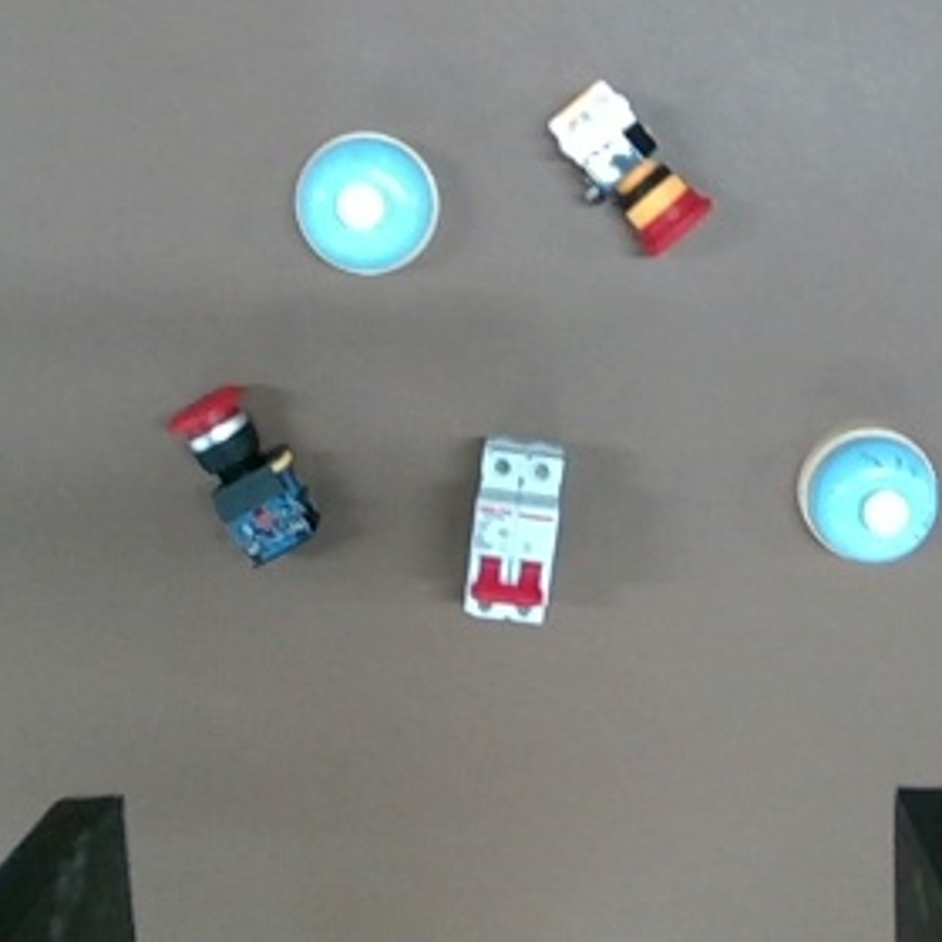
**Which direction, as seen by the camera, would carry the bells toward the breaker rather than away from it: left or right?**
right

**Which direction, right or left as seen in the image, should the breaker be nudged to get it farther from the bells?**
right

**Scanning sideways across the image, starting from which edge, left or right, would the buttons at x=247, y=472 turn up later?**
right

